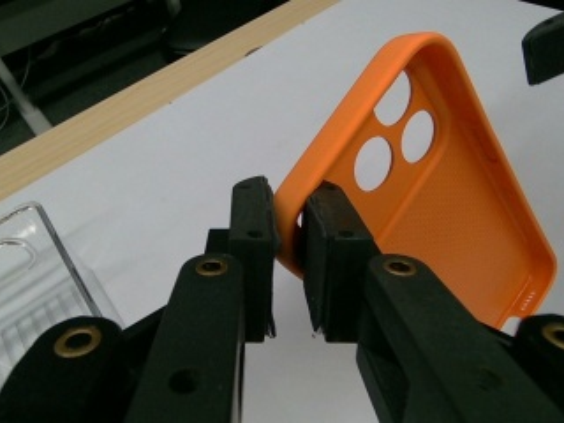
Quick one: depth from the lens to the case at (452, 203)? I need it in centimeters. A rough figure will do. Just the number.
13
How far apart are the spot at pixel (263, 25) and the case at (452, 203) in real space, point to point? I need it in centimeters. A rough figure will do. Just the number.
48
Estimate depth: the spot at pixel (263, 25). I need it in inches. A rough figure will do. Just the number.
21
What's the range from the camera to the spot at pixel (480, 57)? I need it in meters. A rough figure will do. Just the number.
0.41
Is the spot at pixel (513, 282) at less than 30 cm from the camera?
yes
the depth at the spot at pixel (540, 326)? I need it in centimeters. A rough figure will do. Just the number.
6
